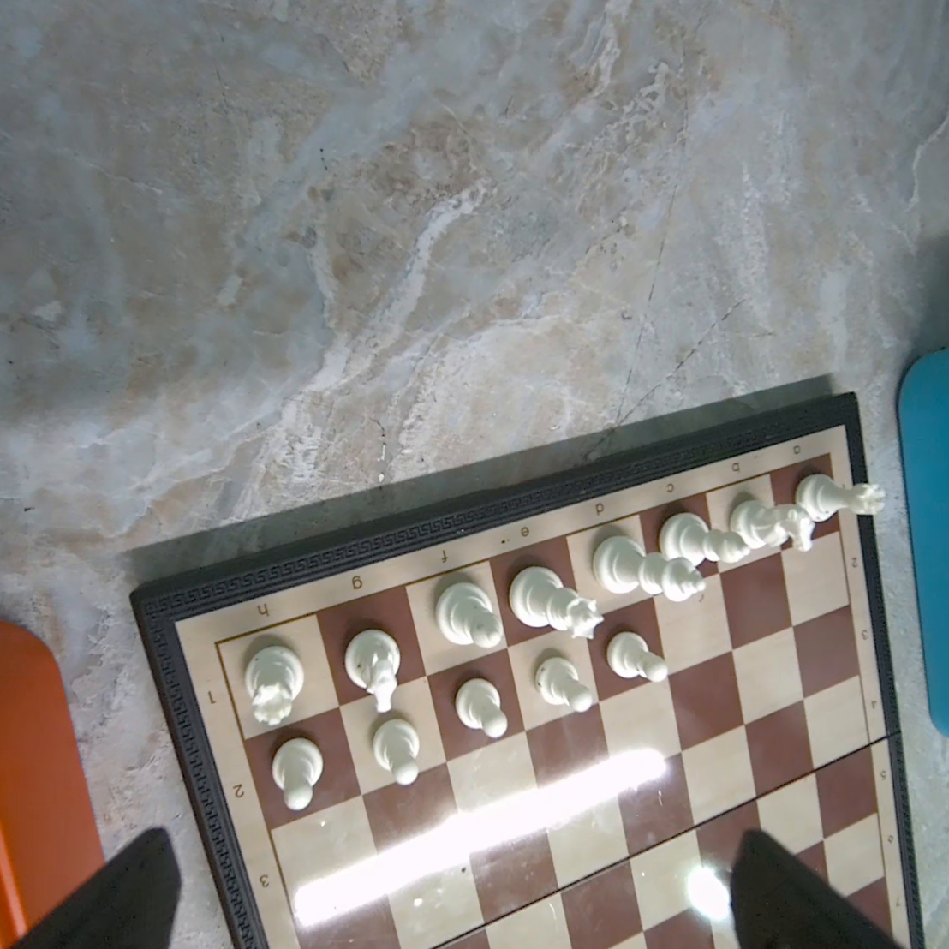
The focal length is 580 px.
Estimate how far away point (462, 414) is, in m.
0.216
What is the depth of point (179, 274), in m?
0.187
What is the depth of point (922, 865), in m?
0.298
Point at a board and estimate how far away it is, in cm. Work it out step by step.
Position in the image: (553, 927)
Edges: (212, 868), (891, 680)
Span in pixels = sqrt((891 - 212)^2 + (868 - 680)^2) = 705 px
True span: about 28.6 cm
Distance = focal length * true span / span in pixels = 580 * 28.6 / 705 = 23.5 cm
